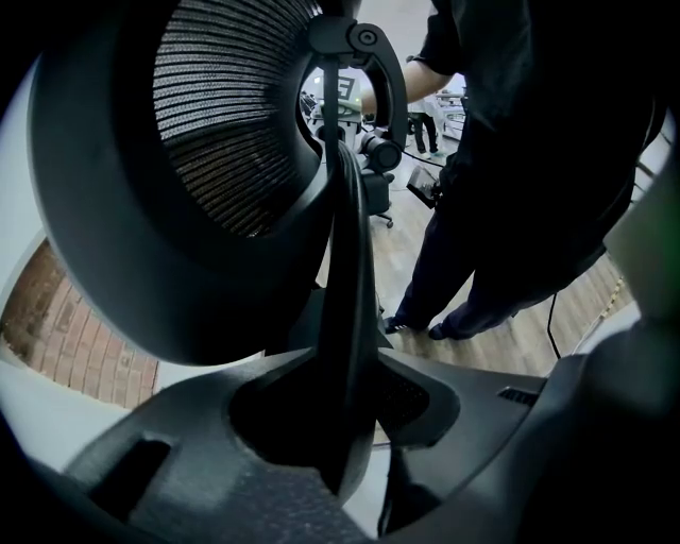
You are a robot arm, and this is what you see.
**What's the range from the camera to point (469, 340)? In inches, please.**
30.5in.

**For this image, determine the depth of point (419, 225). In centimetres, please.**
143.2cm.

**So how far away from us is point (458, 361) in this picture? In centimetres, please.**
72.9cm.

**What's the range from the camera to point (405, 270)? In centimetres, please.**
120.6cm.

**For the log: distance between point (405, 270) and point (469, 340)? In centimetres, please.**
66.4cm.

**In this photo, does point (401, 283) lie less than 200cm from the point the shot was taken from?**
Yes.

